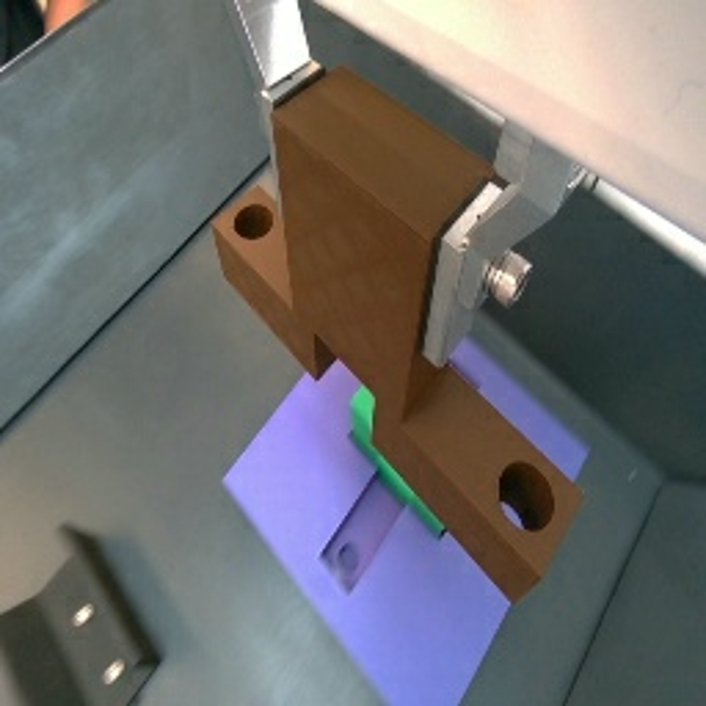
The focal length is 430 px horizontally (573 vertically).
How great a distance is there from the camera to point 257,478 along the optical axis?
0.38 meters

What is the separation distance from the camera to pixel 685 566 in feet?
1.16

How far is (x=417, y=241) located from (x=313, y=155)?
1.47 inches

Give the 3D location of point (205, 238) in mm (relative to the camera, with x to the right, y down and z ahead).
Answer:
(-176, -108, 541)

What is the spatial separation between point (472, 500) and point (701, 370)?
1.047ft

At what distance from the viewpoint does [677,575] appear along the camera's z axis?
1.163 ft

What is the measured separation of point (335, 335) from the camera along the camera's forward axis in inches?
6.55

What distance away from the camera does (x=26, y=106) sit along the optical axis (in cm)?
44.9

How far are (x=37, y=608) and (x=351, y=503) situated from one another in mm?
300

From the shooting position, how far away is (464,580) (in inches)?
13.52

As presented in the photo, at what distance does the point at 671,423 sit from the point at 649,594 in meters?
0.12

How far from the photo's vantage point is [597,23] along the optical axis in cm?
5.9

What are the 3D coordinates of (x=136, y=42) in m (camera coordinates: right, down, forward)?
(-0.242, -0.269, 0.494)

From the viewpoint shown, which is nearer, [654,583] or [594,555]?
[654,583]

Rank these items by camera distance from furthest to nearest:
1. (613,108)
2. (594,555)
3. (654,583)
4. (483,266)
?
(594,555) → (654,583) → (483,266) → (613,108)

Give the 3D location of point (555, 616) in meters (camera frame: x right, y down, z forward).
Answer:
(0.187, 0.177, 0.380)

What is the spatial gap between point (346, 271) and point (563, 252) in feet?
1.09

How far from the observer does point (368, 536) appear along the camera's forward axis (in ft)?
1.24

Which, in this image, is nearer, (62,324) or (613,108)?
(613,108)

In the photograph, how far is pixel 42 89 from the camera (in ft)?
1.49

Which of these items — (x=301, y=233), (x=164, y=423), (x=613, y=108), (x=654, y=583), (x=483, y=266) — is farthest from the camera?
(x=164, y=423)

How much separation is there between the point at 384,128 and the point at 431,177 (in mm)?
20

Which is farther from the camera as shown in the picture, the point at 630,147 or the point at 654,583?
the point at 654,583
